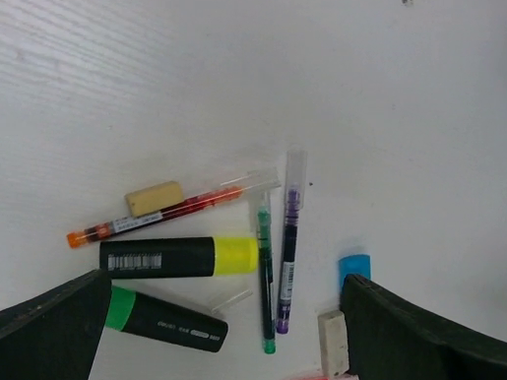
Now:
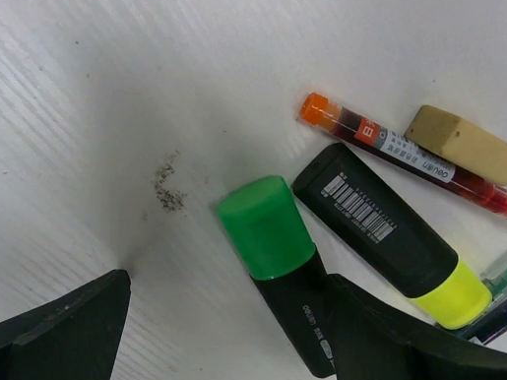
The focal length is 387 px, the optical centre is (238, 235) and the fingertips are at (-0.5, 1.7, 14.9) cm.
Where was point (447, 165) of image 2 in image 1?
[154, 213]
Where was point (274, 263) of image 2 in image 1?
[118, 317]
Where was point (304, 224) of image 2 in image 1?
[120, 287]
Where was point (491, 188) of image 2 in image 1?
[188, 202]
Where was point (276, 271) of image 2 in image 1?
[123, 319]
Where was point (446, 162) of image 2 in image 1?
[151, 213]
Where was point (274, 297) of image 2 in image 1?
[139, 331]
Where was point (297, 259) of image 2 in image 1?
[127, 306]
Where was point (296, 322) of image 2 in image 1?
[164, 333]
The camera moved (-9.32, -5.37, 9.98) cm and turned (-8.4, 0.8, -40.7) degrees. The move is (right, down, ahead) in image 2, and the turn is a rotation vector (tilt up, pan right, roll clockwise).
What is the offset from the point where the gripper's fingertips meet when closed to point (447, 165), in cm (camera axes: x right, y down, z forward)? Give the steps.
Same point in image 1: (154, 213)
Lens distortion: small
With the camera's turn undone = (154, 213) rotated by (8.4, -0.8, 40.7) degrees = (202, 106)
Shift in x = 202 - 447 = -245 px
Pixels from centre = 202 - 238 = -36 px
Depth = (focal length × move right - pixels from centre × move ahead) / shift = (387 × (-9.32) - (-36) × 9.98) / (-245) = (-3606.84 - (-359.28)) / (-245) = -3247.56 / (-245) = 13.3 cm
Right of the camera = (x - centre x) × depth / focal length = (447 - 238) × 13.3 / 387 = 7.2 cm
Down from the camera = (y - centre y) × depth / focal length = (165 - 235) × 13.3 / 387 = -2.4 cm
From the fingertips = (right, down, depth) - fingertips = (7.2, -2.4, 13.3) - (-0.5, 1.7, 14.9) = (7.7, -4.1, -1.6) cm
Between the fingers? no
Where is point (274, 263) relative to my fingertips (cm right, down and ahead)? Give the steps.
Same point in image 1: (118, 317)
Lens distortion: small
With the camera's turn undone = (118, 317) rotated by (8.4, -0.8, 40.7) degrees = (108, 165)
Shift in x = 108 - 274 = -166 px
Pixels from centre = 108 - 238 = -130 px
Depth = (focal length × move right - pixels from centre × move ahead) / shift = (387 × (-9.32) - (-130) × 9.98) / (-166) = (-3606.84 - (-1297.4)) / (-166) = -2309.44 / (-166) = 13.9 cm
Right of the camera = (x - centre x) × depth / focal length = (274 - 238) × 13.9 / 387 = 1.3 cm
Down from the camera = (y - centre y) × depth / focal length = (263 - 235) × 13.9 / 387 = 1.0 cm
From the fingertips = (right, down, depth) - fingertips = (1.3, 1.0, 13.9) - (-0.5, 1.7, 14.9) = (1.8, -0.7, -1.0) cm
Between the fingers? maybe
